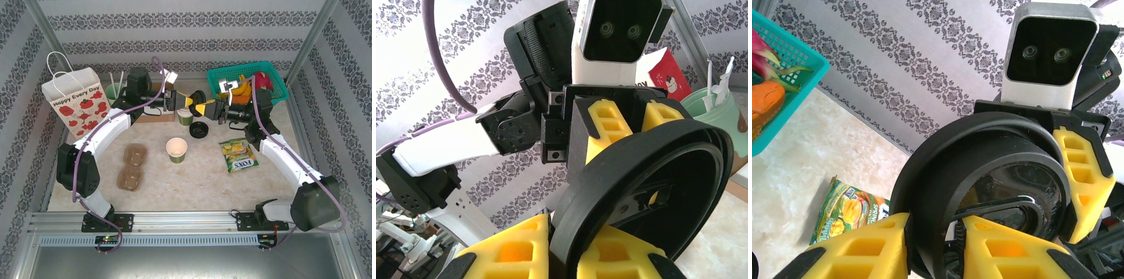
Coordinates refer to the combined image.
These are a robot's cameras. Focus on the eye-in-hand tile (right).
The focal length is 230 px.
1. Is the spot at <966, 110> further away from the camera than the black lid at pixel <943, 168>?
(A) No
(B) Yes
B
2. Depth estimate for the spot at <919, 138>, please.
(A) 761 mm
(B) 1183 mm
A
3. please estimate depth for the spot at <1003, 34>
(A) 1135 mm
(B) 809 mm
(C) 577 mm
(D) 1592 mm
C
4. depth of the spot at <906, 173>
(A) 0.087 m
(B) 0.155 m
A
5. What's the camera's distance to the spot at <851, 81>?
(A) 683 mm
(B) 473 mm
A
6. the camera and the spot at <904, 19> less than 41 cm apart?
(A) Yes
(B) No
B
